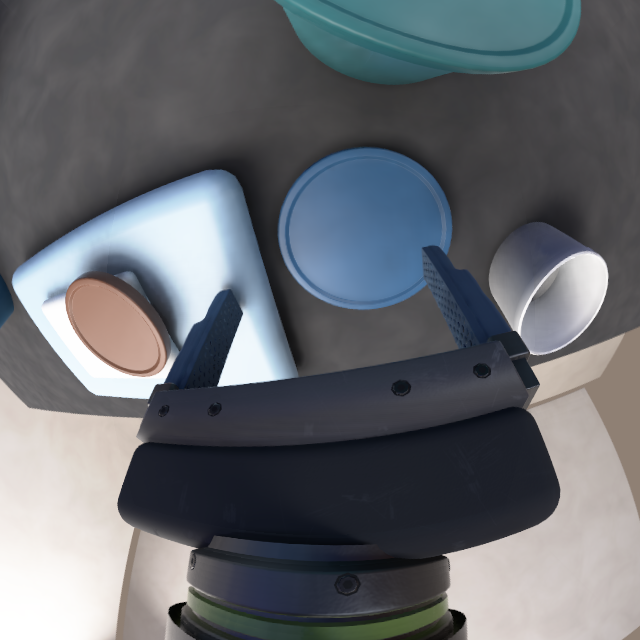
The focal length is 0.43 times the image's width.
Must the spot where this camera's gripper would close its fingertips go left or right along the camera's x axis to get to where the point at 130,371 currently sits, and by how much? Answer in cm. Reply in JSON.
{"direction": "left", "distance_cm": 15.9}

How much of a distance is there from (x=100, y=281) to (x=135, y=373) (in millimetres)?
89

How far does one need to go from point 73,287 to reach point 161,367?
3.49 inches

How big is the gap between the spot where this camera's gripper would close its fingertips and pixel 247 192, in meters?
0.076

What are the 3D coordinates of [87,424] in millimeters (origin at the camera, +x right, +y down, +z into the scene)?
(-1715, 771, 1401)

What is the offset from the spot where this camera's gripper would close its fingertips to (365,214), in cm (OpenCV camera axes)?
(2.5, -4.2, 0.4)

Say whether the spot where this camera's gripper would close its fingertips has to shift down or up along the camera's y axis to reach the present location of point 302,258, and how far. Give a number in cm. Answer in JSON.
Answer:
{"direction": "up", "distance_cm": 1.9}

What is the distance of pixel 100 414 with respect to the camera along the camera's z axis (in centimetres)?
38.1

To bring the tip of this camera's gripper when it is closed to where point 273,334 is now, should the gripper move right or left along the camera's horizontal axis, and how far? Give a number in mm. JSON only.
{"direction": "left", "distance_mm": 36}

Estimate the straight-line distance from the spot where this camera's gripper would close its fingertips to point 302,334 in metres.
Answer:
0.087

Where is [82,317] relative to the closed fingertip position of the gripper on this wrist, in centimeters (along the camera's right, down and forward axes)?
(-18.1, 2.0, -0.2)

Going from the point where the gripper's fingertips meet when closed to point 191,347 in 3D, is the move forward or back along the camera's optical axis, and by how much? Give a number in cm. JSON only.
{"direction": "back", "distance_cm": 3.4}

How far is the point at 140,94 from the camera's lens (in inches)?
4.14

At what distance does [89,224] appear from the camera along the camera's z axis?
0.136m

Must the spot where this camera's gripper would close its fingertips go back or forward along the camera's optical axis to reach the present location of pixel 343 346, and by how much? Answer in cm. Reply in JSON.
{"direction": "forward", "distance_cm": 8.6}

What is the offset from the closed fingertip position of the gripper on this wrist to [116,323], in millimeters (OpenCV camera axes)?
(-144, 24, 1)

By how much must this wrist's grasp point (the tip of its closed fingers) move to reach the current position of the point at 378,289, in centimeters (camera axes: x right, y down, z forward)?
(3.9, 0.0, 3.9)

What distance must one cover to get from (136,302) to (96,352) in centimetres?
9.0

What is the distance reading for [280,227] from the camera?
162 mm

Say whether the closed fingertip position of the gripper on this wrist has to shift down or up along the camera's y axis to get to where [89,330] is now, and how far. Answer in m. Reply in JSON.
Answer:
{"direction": "down", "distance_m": 0.030}
